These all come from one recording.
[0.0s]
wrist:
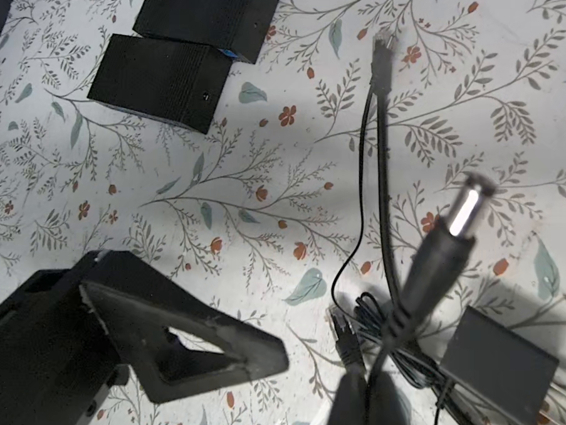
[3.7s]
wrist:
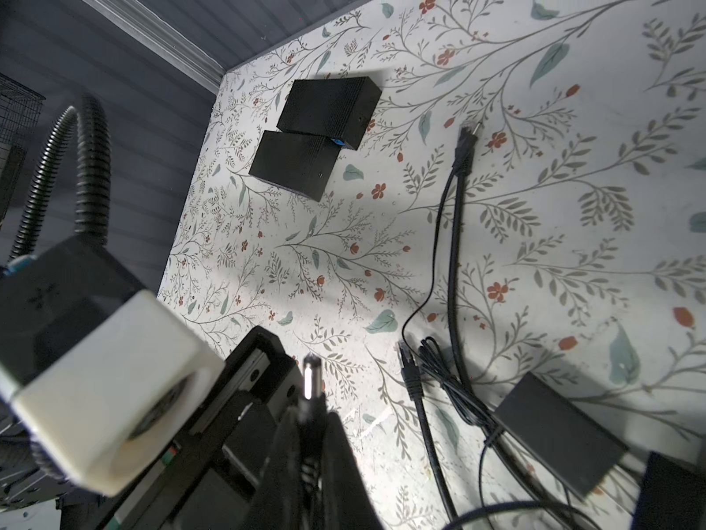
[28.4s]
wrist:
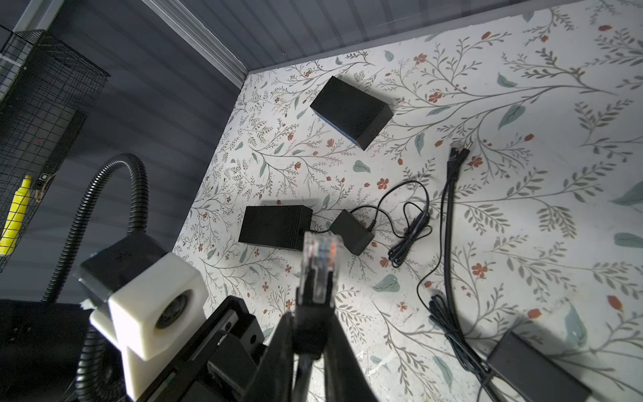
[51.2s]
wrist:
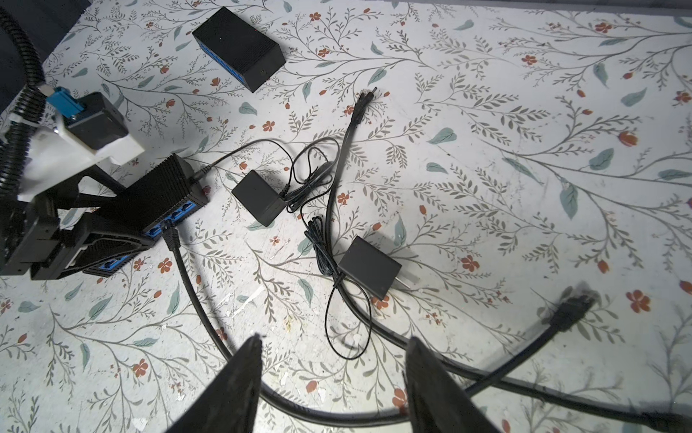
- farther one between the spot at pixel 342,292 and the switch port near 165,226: The switch port near 165,226.
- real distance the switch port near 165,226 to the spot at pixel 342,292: 21.2cm.
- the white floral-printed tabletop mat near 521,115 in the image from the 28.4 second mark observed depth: 24.9cm.
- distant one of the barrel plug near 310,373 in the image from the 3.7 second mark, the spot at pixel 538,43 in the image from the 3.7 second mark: The spot at pixel 538,43 in the image from the 3.7 second mark.
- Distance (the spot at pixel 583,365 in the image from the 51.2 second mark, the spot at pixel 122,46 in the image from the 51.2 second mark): 73.9cm.
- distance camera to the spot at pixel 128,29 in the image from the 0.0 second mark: 48.1cm.
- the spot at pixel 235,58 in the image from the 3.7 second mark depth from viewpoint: 62.7cm.
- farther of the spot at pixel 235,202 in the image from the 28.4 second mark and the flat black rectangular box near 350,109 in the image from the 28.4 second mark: The spot at pixel 235,202 in the image from the 28.4 second mark.
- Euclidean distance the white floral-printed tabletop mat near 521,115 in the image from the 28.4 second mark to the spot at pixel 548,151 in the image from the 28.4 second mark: 4.8cm.
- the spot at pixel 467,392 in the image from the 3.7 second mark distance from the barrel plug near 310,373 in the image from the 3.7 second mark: 16.3cm.
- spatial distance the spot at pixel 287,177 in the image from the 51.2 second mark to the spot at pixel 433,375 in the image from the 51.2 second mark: 25.1cm.
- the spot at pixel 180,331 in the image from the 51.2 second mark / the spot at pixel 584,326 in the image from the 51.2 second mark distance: 37.1cm.
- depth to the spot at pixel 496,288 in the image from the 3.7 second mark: 23.3cm.
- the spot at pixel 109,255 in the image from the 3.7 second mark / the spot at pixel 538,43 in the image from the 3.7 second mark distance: 31.8cm.
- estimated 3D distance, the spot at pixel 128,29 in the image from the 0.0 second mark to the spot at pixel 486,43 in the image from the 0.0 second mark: 38.6cm.
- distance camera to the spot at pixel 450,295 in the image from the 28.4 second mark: 23.2cm.
